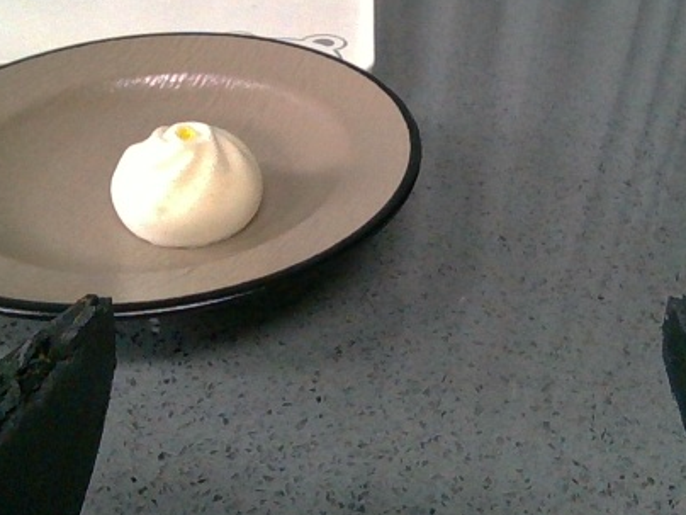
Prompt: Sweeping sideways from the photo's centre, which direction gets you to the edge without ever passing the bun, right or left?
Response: Right.

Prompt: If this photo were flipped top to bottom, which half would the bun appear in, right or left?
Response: Left.

